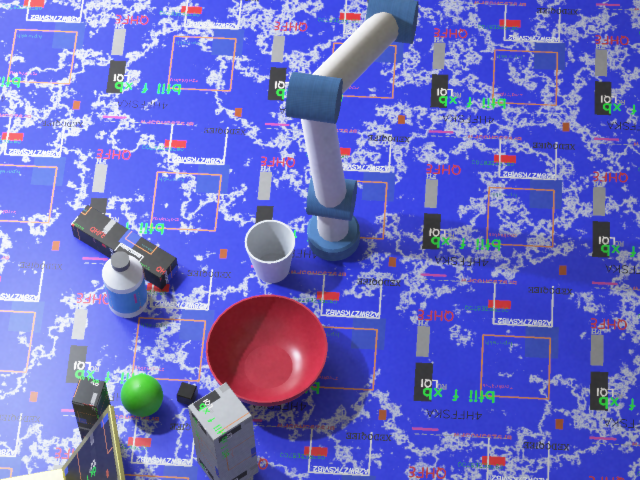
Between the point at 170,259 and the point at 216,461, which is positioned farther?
the point at 170,259

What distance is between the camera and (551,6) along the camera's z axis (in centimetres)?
408.2

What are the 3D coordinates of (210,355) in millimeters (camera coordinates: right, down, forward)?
(-172, 181, 3701)

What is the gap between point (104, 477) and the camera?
11.466ft

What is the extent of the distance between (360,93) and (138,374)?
658mm

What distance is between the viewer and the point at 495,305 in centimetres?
379.0

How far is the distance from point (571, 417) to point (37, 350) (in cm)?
85.4

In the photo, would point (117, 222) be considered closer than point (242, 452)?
No

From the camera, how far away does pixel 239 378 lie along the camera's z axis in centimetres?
372.9

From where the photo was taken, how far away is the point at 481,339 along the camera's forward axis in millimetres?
3760

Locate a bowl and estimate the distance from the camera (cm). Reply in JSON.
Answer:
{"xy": [267, 349], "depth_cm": 375.6}

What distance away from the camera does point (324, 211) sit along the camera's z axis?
3725mm

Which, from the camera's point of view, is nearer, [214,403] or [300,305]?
[214,403]

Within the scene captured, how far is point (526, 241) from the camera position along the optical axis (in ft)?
12.624

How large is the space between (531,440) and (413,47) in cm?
76.3

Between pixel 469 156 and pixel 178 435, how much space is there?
691mm

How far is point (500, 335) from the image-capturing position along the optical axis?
148.12 inches

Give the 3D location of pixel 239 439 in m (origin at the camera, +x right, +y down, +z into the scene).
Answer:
(-0.120, 0.297, 3.518)
